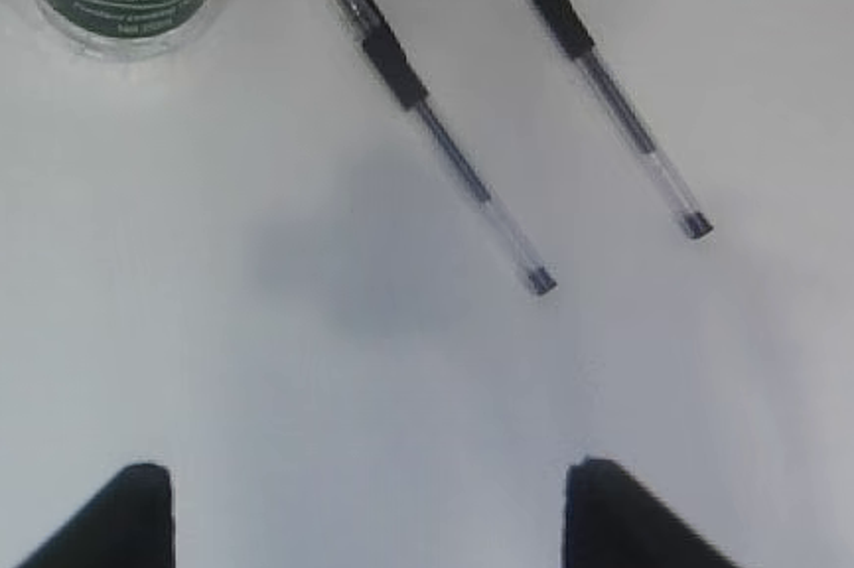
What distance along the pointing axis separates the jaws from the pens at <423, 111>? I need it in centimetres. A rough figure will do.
about 25 centimetres
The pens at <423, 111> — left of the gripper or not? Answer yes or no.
no
